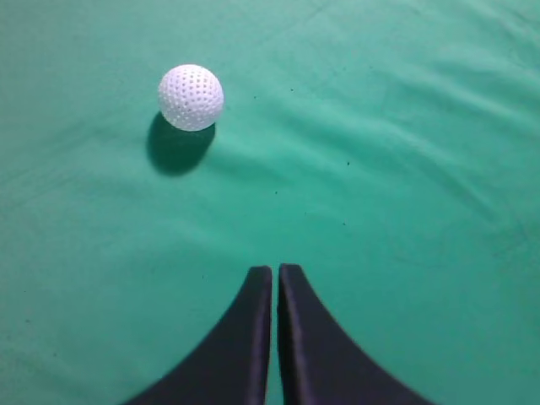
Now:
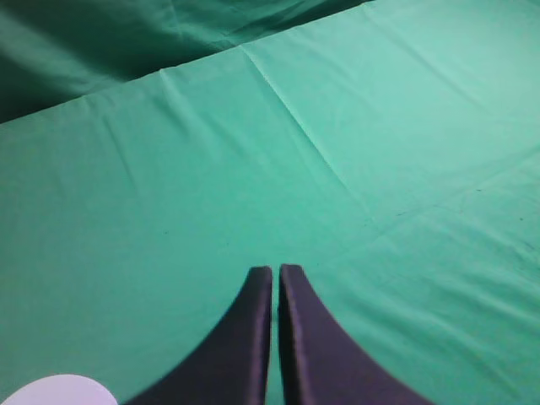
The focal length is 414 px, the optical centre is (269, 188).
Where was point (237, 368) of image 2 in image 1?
on the gripper
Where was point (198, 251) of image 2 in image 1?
[30, 45]
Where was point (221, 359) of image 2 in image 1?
on the gripper
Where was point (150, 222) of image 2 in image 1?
out of view
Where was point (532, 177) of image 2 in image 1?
out of view
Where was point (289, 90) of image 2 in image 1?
out of view
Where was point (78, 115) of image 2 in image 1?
out of view
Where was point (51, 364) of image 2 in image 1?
out of view
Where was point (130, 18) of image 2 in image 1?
out of view
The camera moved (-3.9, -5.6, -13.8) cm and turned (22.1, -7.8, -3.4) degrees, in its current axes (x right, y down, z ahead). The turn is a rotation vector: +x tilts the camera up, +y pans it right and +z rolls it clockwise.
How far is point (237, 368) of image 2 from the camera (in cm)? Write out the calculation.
Same point in image 1: it moves with the camera, so can't triangulate
Depth: about 7.0 cm
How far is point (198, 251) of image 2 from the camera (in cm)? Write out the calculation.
Same point in image 1: (30, 45)
Lens distortion: small
Without the rotation = (30, 45) rotated by (-22.1, 7.8, 3.4) degrees = (114, 203)
Disparity in x = 114 - 198 = -84 px
Pixels from centre = 114 - 269 = -155 px
Depth = (focal length * move right - pixels from centre * move ahead) / disparity = (414 * (-3.9) - (-155) * (-13.8)) / (-84) = (-1614.6 - 2139) / (-84) = -3753.6 / (-84) = 44.7 cm
